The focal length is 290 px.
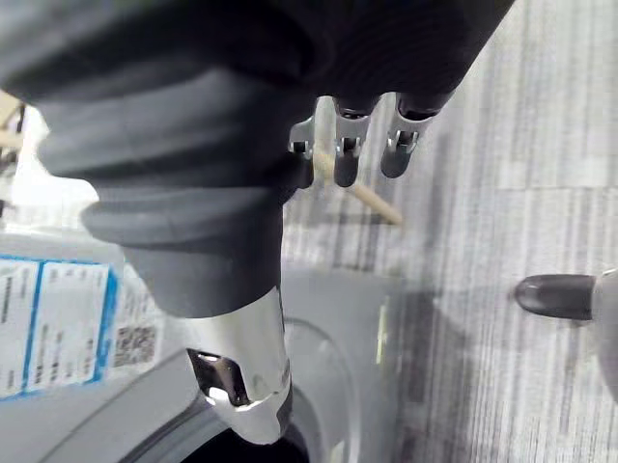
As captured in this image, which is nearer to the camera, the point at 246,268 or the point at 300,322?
the point at 246,268

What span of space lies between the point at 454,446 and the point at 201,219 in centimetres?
65.8

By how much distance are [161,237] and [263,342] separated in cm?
4.2

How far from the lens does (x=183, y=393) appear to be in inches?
7.07

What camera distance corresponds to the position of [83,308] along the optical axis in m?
0.13

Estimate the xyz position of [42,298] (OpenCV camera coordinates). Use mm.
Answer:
(-111, 24, 122)

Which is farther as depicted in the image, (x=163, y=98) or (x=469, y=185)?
(x=469, y=185)

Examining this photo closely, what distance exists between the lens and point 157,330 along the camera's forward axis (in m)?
0.16

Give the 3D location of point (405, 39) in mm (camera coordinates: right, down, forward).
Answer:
(21, -43, 61)

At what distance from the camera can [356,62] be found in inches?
2.53

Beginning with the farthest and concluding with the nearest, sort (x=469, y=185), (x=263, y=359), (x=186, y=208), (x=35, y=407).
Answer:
(x=469, y=185) > (x=35, y=407) > (x=263, y=359) > (x=186, y=208)

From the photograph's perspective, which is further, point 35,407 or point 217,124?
point 35,407

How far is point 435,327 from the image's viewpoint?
0.56m

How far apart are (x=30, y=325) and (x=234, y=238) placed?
0.12 meters

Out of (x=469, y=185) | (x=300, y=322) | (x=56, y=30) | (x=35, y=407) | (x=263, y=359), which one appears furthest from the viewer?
(x=469, y=185)

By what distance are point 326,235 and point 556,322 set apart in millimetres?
450

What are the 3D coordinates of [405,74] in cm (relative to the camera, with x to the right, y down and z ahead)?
(2.6, -4.3, 7.4)

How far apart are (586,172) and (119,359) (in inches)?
26.22

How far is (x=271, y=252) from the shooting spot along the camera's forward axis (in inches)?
2.78

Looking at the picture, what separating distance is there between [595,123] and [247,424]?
0.67m

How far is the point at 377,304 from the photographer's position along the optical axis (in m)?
0.47

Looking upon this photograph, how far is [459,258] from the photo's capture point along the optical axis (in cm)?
55.4

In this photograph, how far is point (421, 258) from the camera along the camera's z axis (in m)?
0.59
